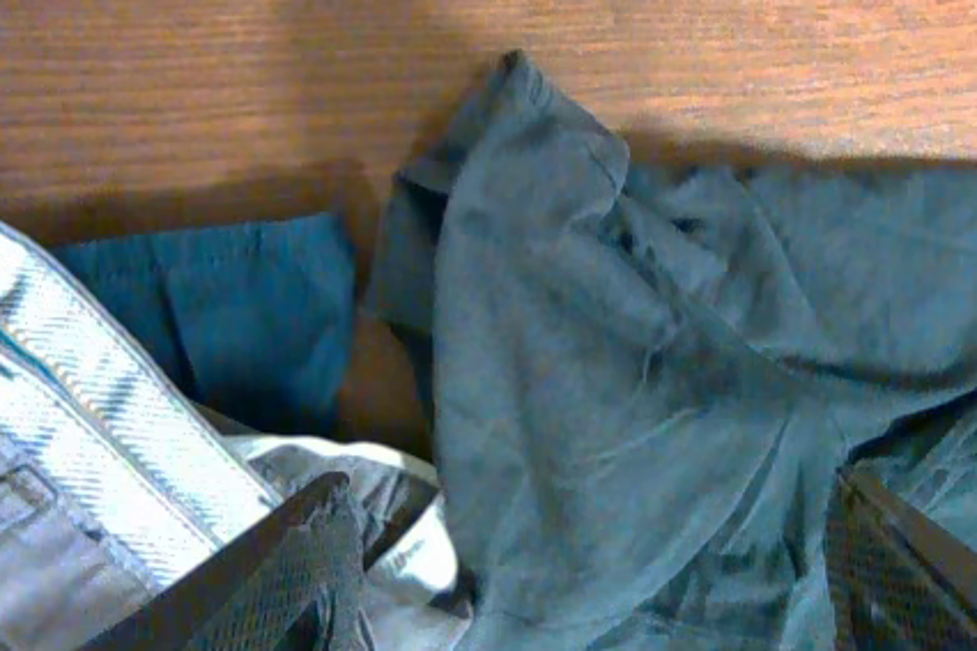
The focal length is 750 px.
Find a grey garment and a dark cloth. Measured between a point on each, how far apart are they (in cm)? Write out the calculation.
Grey garment: pixel (1, 576), depth ≈ 18.2 cm
Dark cloth: pixel (231, 297), depth ≈ 24.4 cm
Offset across the image ≈ 7.0 cm
Depth offset = 24.4 - 18.2 = 6.2 cm
Distance = sqrt(offset across the image^2 + depth offset^2) = sqrt(7.0^2 + 6.2^2) = 9.4 cm
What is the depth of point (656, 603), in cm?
30.2
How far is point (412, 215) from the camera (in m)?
0.267
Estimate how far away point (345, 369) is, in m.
0.273
